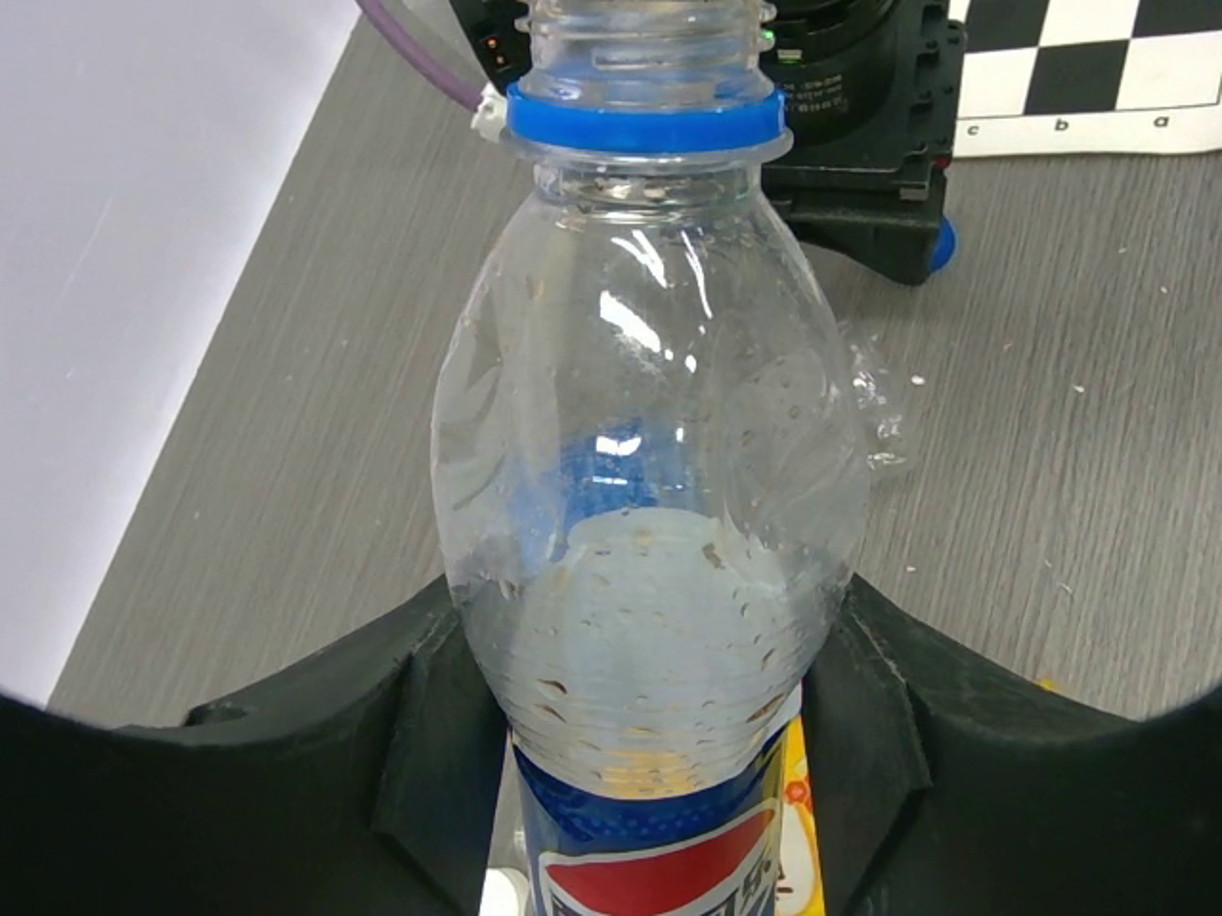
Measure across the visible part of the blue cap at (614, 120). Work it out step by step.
Real size ≈ 2.8 cm
Edges: (507, 118), (782, 124)
Size in the image = sqrt((782 - 507)^2 + (124 - 118)^2) = 275 px
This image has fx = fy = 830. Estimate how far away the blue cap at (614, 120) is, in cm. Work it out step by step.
Distance = focal length * real size / size in the image = 830 * 2.8 / 275 = 8.5 cm
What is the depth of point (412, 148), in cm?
56.8
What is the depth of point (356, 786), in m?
0.071
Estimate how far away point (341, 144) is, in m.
0.612
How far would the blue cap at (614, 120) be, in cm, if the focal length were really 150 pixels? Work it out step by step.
Distance = focal length * real size / size in the image = 150 * 2.8 / 275 = 1.5 cm
